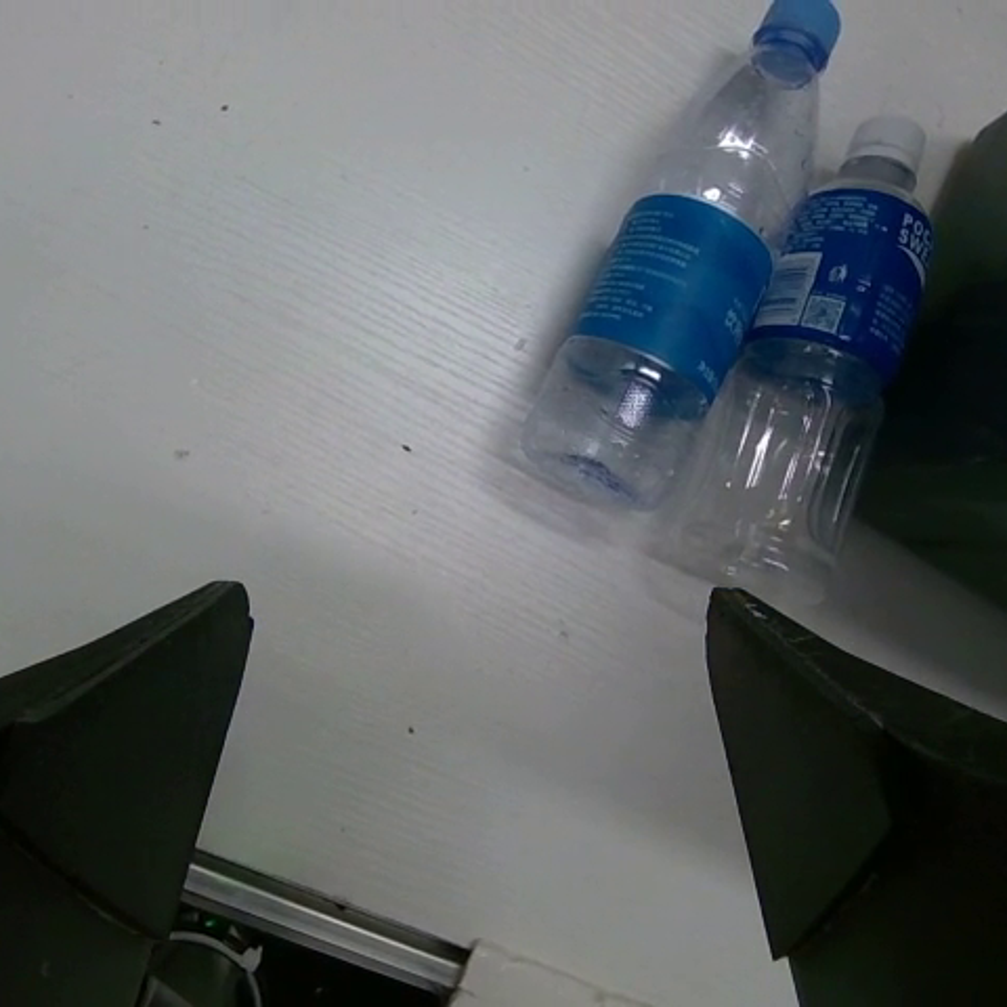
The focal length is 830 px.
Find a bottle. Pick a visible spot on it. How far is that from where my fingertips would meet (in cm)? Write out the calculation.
Where the fingertips would meet: at (472, 604), depth ~ 14.9 cm
Bottle: at (640, 366), depth ~ 29.7 cm
Forward = object depth - fingertip depth = 29.7 - 14.9 = 14.8 cm
Right of the fingertips ~ 5.5 cm
Down from the fingertips ~ -6.9 cm
Straight-line distance = sqrt(forward**2 + right**2 + down**2) = sqrt(14.8**2 + 5.5**2 + (-6.9)**2) = 17.2 cm
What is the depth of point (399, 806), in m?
0.329
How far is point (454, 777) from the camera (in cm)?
33.4
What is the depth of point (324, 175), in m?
0.330
